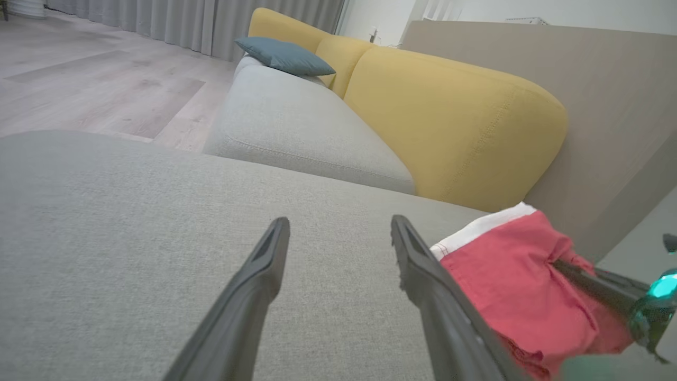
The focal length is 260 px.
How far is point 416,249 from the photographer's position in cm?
8.7

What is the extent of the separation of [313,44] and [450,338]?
115.27 inches

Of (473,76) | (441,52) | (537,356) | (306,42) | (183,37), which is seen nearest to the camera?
(537,356)

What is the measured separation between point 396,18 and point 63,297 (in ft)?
7.257

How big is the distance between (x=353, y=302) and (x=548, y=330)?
0.186m

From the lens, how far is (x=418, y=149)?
2.740 feet

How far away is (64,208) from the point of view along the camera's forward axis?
217 millimetres

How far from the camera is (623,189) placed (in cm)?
59.9

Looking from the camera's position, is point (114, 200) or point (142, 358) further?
point (114, 200)

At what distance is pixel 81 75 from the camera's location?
4.452 ft

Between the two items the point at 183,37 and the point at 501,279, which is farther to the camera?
the point at 183,37

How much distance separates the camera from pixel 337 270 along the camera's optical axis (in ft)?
0.853

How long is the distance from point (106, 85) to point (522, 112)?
6.332ft

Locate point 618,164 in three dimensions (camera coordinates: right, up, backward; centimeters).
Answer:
(70.4, 9.3, -61.3)

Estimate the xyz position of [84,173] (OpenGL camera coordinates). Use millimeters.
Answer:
(-269, 30, -263)

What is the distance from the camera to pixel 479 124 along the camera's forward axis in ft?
2.124

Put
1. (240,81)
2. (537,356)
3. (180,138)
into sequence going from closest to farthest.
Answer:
(537,356) < (240,81) < (180,138)

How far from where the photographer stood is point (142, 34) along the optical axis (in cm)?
281.8

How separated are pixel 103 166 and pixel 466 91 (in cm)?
79.9

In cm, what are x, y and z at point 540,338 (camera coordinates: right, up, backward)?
(18.6, -12.6, -22.9)

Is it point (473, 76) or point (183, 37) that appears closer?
point (473, 76)

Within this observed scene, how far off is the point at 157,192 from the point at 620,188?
3.122 ft

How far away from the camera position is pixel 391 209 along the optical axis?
1.374 feet
